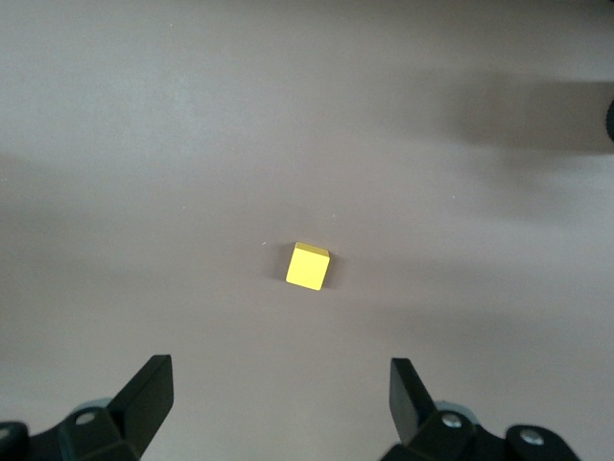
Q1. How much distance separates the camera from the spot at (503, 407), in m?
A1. Maybe 0.587 m.

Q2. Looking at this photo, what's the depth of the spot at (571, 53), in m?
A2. It's 0.498 m away.

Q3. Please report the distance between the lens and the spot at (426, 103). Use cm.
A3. Looks like 51.6 cm.

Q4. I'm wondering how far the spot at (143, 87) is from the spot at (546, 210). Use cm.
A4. I get 60.6 cm.

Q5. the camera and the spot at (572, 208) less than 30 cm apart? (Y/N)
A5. N

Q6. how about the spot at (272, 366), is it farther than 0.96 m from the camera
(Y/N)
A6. N

